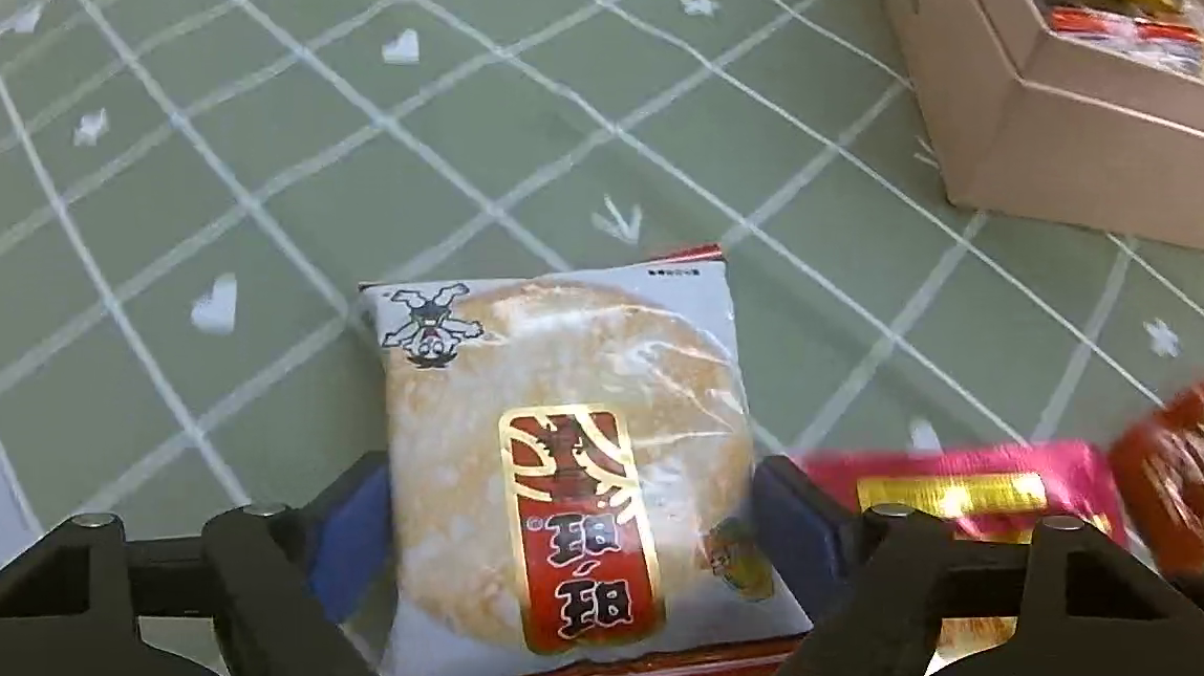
depth to the white rice-cracker packet at (567, 417) - 14.1 centimetres.
the white rice-cracker packet at (567, 417) breadth - 6.7 centimetres.
